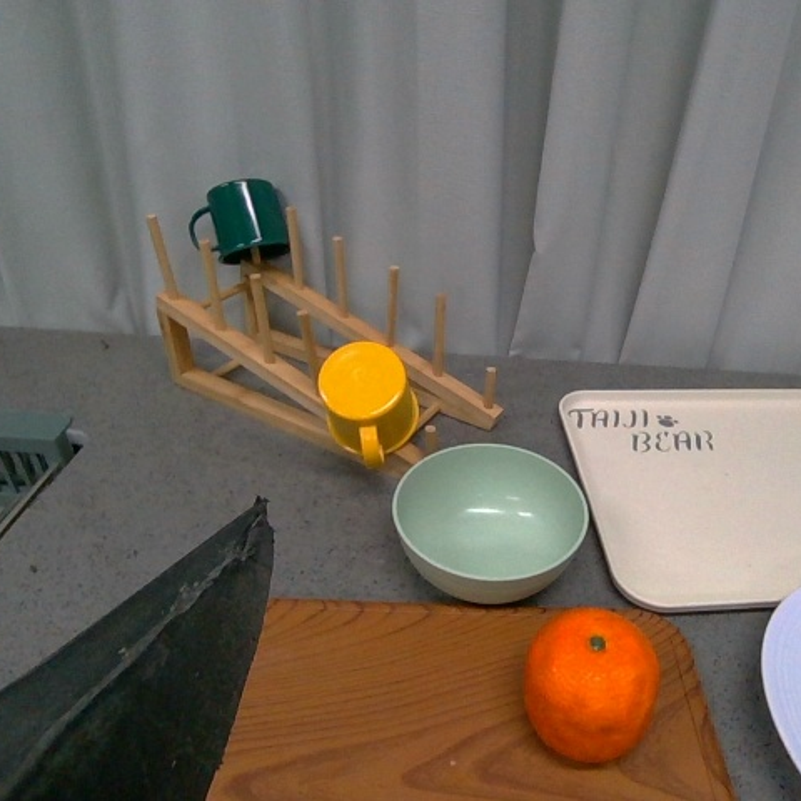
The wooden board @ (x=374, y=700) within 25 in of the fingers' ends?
yes
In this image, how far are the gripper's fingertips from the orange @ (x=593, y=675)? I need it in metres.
0.260 m in a straight line.
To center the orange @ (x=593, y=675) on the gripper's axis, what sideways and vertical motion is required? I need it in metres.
The gripper should go 0.045 m right and 0.213 m down.
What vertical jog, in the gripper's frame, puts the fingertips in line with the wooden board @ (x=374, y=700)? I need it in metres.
You'd move 0.268 m down.
